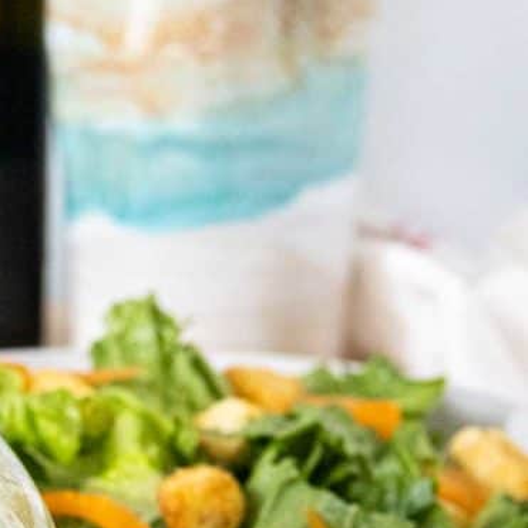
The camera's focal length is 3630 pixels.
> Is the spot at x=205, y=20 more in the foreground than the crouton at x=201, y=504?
No
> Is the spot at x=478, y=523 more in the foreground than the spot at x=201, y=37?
Yes
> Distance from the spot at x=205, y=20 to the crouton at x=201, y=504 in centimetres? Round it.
Roughly 28 cm
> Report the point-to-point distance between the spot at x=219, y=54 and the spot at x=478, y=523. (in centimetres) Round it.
Roughly 26 cm
